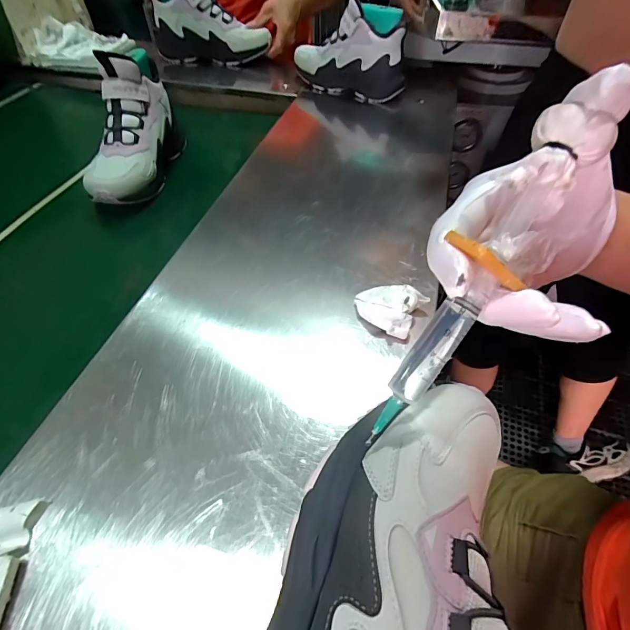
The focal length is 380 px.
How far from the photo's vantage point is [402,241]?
0.447 m

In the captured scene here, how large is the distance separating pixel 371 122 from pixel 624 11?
17.15 inches

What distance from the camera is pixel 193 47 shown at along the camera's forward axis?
82.6 cm

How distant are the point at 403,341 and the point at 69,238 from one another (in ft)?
1.981

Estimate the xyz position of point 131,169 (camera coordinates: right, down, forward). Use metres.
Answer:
(-0.254, -0.202, 0.531)

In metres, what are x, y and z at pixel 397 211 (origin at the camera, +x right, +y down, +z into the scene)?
(0.105, -0.132, 0.489)

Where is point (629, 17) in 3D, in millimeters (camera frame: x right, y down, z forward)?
(288, -273, 350)

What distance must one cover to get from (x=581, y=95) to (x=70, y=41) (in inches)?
42.33

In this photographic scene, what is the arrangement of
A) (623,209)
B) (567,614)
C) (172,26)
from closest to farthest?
(623,209), (567,614), (172,26)

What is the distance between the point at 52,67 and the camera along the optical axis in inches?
32.60

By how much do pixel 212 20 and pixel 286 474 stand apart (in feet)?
2.938

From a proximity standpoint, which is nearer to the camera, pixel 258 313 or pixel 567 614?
pixel 567 614

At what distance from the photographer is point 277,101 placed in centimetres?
75.2

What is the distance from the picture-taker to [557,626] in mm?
334

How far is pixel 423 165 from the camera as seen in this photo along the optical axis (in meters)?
0.789

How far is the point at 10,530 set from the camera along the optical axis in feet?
0.812

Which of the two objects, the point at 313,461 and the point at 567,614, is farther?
the point at 567,614

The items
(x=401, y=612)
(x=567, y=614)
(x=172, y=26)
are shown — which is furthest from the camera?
(x=172, y=26)

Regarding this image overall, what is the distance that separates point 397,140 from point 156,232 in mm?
496

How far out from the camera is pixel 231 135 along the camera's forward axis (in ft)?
2.829

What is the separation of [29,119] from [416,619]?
3.848 ft

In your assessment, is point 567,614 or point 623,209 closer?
point 623,209

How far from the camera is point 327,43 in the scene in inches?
27.78
